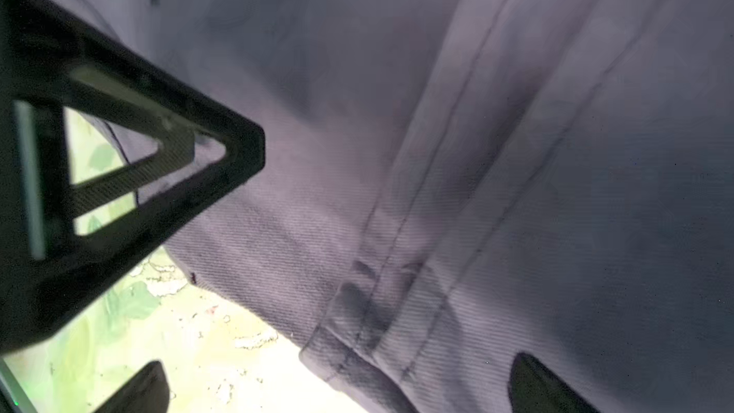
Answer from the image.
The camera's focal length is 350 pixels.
<question>Is the trousers at 583,120 left or right of the gripper, and by how much?</question>
<answer>right: 8.5 centimetres</answer>
<question>Along the tool's up/down axis, how far is the trousers at 583,120 from the gripper's pointing line?</question>
<answer>up: 5.0 centimetres</answer>
<question>Still short of the trousers at 583,120 after the jaws advance 3 centimetres straight ahead?</question>
<answer>yes</answer>
